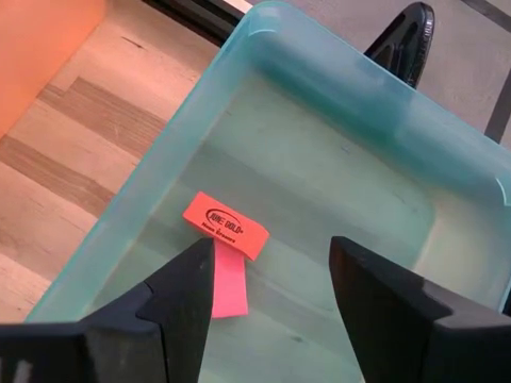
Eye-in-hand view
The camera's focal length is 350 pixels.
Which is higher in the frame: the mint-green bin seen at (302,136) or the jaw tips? In the frame, the mint-green bin seen at (302,136) appears higher than the jaw tips.
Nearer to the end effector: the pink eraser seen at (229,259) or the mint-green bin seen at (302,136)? The pink eraser — that one's closer.
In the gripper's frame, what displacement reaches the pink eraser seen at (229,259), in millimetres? Move the gripper 19 millimetres left, 55 millimetres down and 85 millimetres forward.
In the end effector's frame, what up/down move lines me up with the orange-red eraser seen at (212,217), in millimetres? You'd move 31 millimetres down.
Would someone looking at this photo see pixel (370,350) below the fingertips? Yes.
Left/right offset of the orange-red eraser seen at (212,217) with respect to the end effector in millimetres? Just about 29 millimetres left.
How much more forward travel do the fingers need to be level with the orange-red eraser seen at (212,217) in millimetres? About 93 millimetres.
